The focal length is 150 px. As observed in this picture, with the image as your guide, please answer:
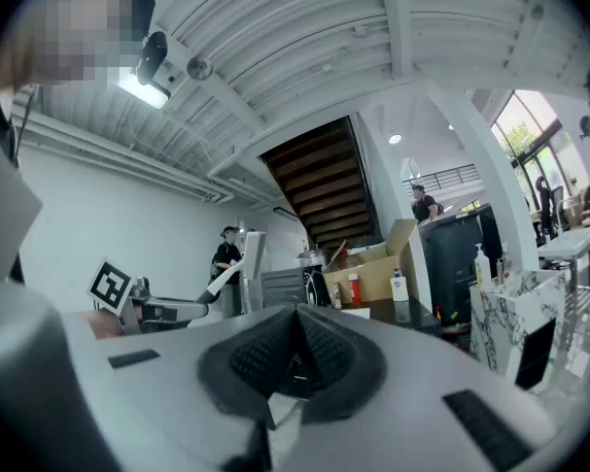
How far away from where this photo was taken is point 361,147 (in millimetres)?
2072

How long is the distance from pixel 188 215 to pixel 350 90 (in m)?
2.852

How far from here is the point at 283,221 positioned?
13.214ft

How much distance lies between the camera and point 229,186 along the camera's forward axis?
2.337m

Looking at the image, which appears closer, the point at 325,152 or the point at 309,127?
the point at 309,127

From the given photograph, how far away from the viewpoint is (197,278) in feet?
7.176

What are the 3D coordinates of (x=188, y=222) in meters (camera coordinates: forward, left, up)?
(2.271, 1.758, 0.216)

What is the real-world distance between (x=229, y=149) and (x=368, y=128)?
183.9cm

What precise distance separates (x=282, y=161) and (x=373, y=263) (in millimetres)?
1865

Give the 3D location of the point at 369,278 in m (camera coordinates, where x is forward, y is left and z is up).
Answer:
(0.970, -0.496, -0.290)

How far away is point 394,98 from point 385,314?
2.012 meters

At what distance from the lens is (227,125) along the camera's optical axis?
1558 millimetres

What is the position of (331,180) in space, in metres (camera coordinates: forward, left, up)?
(2.310, -0.568, 0.863)

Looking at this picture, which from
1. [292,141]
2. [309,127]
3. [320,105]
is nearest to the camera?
[320,105]

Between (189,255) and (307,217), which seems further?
(307,217)

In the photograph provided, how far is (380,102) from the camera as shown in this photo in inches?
47.54

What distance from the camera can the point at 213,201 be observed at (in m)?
2.675

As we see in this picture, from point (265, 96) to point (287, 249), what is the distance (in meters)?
3.198

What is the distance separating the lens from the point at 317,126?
60.45 inches

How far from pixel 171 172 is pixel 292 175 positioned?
5.883 feet

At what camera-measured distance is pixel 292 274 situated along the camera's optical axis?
4.887 ft

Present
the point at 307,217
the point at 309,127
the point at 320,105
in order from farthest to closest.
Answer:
the point at 307,217, the point at 309,127, the point at 320,105

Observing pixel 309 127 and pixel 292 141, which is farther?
pixel 292 141
